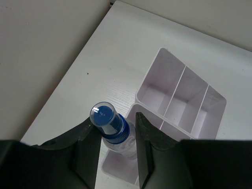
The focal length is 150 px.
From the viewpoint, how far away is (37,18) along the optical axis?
0.835 ft

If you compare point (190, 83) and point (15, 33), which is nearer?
point (15, 33)

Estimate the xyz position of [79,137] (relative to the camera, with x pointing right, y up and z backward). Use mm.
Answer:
(-24, -22, -83)

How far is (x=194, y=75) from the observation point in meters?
0.255

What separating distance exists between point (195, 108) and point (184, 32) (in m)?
0.218

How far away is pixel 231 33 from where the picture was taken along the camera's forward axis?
0.362 metres

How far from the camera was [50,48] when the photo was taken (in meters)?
0.313

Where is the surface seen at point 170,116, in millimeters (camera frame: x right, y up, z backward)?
(99, -41, -331)

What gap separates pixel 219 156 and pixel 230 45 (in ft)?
1.476

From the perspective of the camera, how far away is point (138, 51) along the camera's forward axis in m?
0.384

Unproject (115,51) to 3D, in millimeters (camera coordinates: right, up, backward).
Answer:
(-22, 115, -386)

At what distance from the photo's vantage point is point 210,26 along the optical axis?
1.218 feet

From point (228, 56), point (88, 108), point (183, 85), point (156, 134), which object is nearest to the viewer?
point (156, 134)

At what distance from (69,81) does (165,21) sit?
0.973ft

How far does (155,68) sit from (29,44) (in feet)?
0.721

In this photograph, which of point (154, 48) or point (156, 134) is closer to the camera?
point (156, 134)

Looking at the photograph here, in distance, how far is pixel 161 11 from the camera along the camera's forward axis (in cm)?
39.8

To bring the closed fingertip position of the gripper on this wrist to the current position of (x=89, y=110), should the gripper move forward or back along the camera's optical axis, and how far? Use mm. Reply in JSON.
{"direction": "forward", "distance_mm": 191}

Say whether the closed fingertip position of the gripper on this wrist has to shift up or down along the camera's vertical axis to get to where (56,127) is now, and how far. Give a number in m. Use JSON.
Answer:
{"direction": "down", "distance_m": 0.048}

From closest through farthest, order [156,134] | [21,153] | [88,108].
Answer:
[21,153], [156,134], [88,108]

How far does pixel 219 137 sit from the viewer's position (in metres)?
0.316

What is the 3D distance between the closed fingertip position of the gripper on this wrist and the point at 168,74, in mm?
160

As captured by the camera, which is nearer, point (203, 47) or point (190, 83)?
point (190, 83)

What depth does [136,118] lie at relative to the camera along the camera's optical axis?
125 millimetres

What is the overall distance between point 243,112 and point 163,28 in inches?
10.82

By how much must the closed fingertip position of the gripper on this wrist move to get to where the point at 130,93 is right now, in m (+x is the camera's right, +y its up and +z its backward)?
(0.019, 0.024, -0.201)

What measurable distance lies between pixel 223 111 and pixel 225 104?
0.012m
